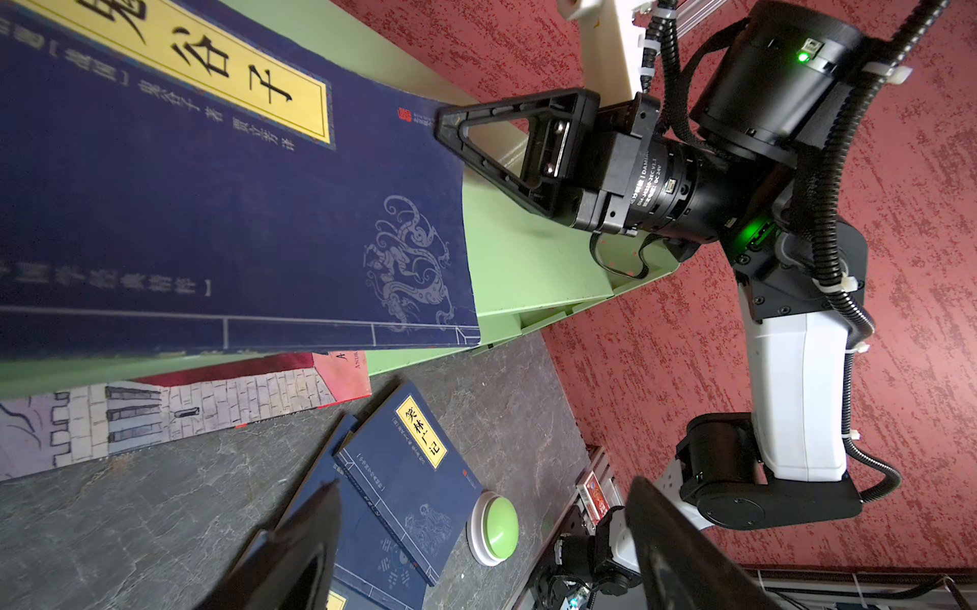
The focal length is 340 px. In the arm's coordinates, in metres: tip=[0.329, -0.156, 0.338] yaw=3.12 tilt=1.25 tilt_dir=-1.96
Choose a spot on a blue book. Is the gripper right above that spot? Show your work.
Blue book: at (402, 462)
Going straight down, the gripper lands at: (190, 539)
Error right in the picture ≈ 0.179 m
Error up in the picture ≈ 0.079 m
Picture right, in the arm's axes = (cos(yaw), sin(yaw)) = (cos(3.12), sin(3.12)) = (-1.000, 0.022)
Picture up, in the arm's axes = (-sin(yaw), cos(yaw)) = (-0.022, -1.000)
Move = error right × picture right + error up × picture up = 0.179 × (-1.000, 0.022) + 0.079 × (-0.022, -1.000) = (-0.181, -0.075) m
New position = tip + move = (0.329, -0.156) + (-0.181, -0.075) = (0.148, -0.231) m
Distance to move = √((-0.181)² + (-0.075)²) = 0.196 m
Lined up (within 0.02 m)? 0.196 ≥ 0.02, so no
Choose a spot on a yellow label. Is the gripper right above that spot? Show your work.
Yellow label: at (408, 414)
Going straight down, the gripper lands at: (190, 539)
Error right in the picture ≈ 0.179 m
Error up in the picture ≈ 0.134 m
Picture right, in the arm's axes = (cos(yaw), sin(yaw)) = (cos(3.12), sin(3.12)) = (-1.000, 0.022)
Picture up, in the arm's axes = (-sin(yaw), cos(yaw)) = (-0.022, -1.000)
Move = error right × picture right + error up × picture up = 0.179 × (-1.000, 0.022) + 0.134 × (-0.022, -1.000) = (-0.182, -0.130) m
New position = tip + move = (0.329, -0.156) + (-0.182, -0.130) = (0.147, -0.286) m
Distance to move = √((-0.182)² + (-0.130)²) = 0.224 m
Lined up (within 0.02 m)? 0.224 ≥ 0.02, so no
